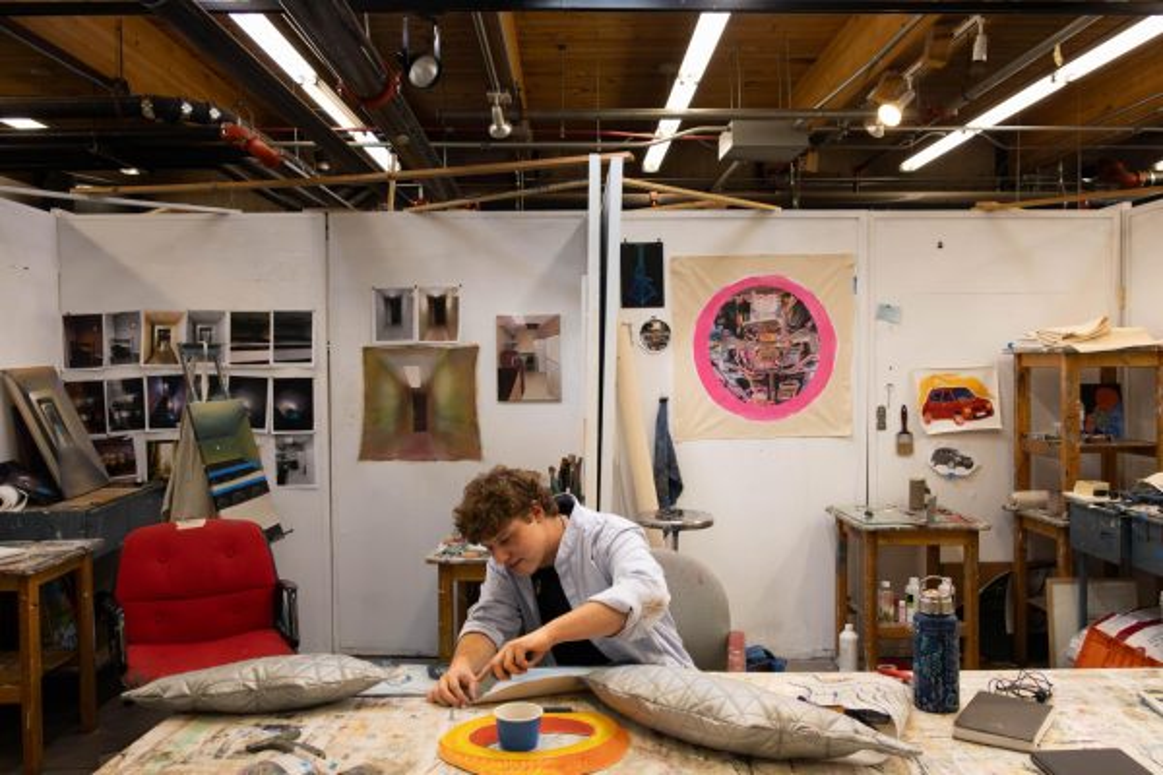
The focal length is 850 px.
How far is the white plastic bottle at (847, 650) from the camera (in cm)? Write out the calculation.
Endpoints: (848, 622), (847, 672)
Real size ≈ 19.3 cm
Size in the image = sqrt((848 - 847)^2 + (672 - 622)^2) = 50 px
Depth = focal length * real size / size in the image = 850 * 19.3 / 50 = 328.1 cm
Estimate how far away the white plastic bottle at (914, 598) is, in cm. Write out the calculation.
Endpoints: (911, 576), (911, 626)
Real size ≈ 24.8 cm
Size in the image = 626 - 576 = 50 px
Depth = focal length * real size / size in the image = 850 * 24.8 / 50 = 421.6 cm
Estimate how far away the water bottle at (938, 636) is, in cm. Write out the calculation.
Endpoints: (936, 576), (936, 713)
Real size ≈ 28.8 cm
Size in the image = 713 - 576 = 137 px
Depth = focal length * real size / size in the image = 850 * 28.8 / 137 = 178.7 cm
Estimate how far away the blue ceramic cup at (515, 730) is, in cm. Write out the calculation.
Endpoints: (519, 702), (519, 752)
Real size ≈ 9.3 cm
Size in the image = 752 - 702 = 50 px
Depth = focal length * real size / size in the image = 850 * 9.3 / 50 = 158.1 cm
